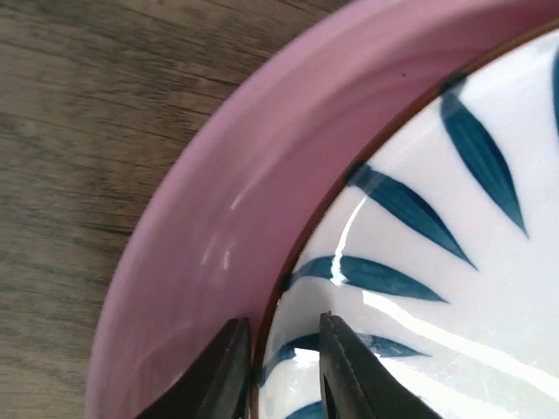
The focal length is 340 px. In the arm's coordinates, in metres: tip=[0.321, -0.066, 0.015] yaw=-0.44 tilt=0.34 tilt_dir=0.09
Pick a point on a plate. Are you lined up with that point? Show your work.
Plate: at (431, 253)
Going straight down, the gripper lands at: (285, 337)
Gap right in the image ≈ 0.043 m
Gap up in the image ≈ 0.021 m
Image right, in the arm's axes = (cos(yaw), sin(yaw)) = (cos(-0.44), sin(-0.44)) = (0.905, -0.426)
Image up, in the arm's axes = (-sin(yaw), cos(yaw)) = (0.426, 0.905)
Move = gap right × image right + gap up × image up = 0.043 × (0.905, -0.426) + 0.021 × (0.426, 0.905) = (0.048, 0.001) m
New position = tip + move = (0.321, -0.066) + (0.048, 0.001) = (0.369, -0.065) m
Distance to move = √(0.048² + 0.001²) = 0.048 m
Lined up (within 0.02 m)? 0.048 ≥ 0.02, so no
